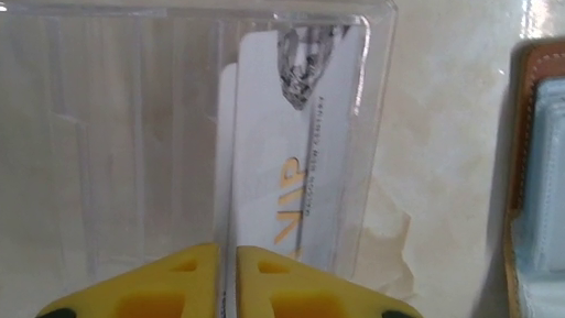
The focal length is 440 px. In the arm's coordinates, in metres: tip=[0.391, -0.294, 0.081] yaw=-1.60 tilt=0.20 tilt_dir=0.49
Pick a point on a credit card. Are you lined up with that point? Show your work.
Credit card: at (224, 172)
Where the gripper would land: (234, 233)
Gap right in the image ≈ -0.002 m
Gap up in the image ≈ 0.016 m
Image right, in the arm's axes = (cos(yaw), sin(yaw)) = (cos(-1.60), sin(-1.60)) = (-0.029, -1.000)
Image up, in the arm's axes = (-sin(yaw), cos(yaw)) = (1.000, -0.029)
Move = gap right × image right + gap up × image up = -0.002 × (-0.029, -1.000) + 0.016 × (1.000, -0.029) = (0.016, 0.002) m
Goal = tip + move = (0.391, -0.294) + (0.016, 0.002) = (0.407, -0.292) m
Distance to move = √(0.016² + 0.002²) = 0.016 m
Lined up (within 0.02 m)? 0.016 < 0.02, so yes
